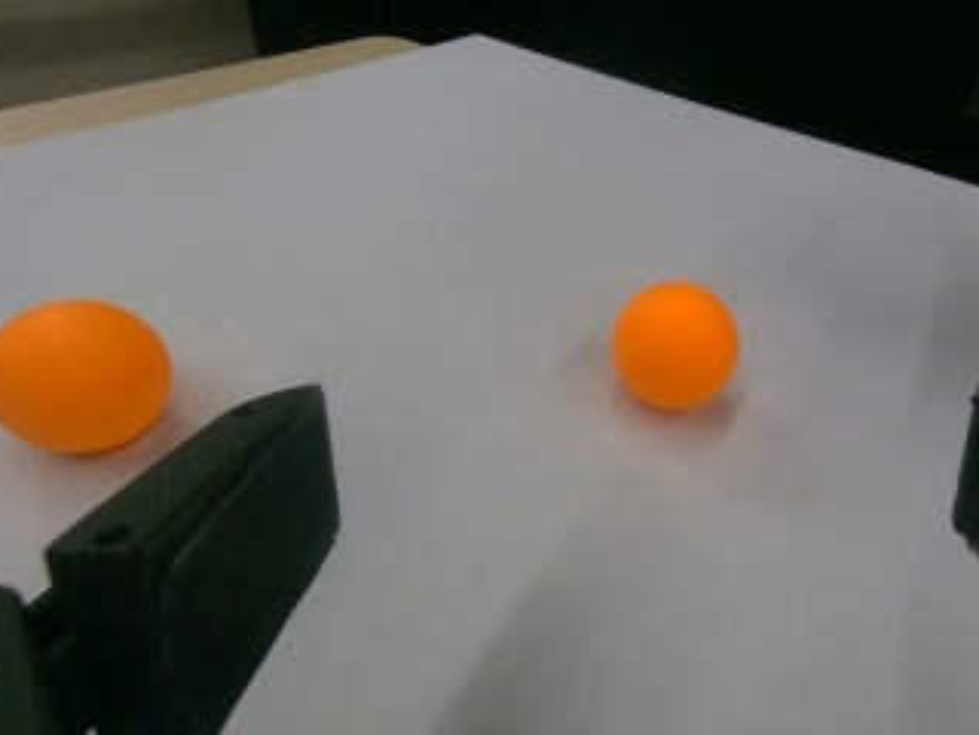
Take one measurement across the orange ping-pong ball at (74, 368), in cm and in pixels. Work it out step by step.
Actual size ≈ 3.8 cm
Endpoints: (74, 301), (74, 451)
Size in the image = 451 − 301 = 150 px
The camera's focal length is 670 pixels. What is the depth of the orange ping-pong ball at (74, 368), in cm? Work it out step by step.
Depth = focal length × actual size / size in the image = 670 × 3.8 / 150 = 17.0 cm
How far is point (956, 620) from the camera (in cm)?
17.3
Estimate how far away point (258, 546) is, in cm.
7.0
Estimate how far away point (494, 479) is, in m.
0.190
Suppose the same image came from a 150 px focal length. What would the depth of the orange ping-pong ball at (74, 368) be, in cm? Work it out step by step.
Depth = focal length × actual size / size in the image = 150 × 3.8 / 150 = 3.8 cm
